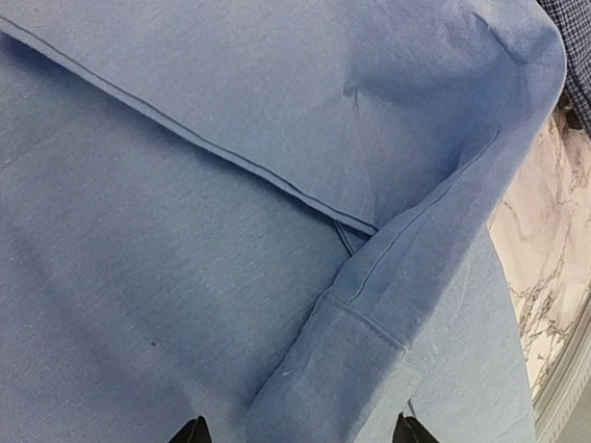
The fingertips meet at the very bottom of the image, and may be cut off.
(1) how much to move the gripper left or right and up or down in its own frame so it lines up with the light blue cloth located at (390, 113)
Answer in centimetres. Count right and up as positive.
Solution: (4.1, 8.4)
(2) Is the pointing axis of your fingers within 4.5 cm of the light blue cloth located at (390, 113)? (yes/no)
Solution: No.
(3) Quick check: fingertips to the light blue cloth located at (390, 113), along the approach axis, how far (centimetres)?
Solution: 10.0
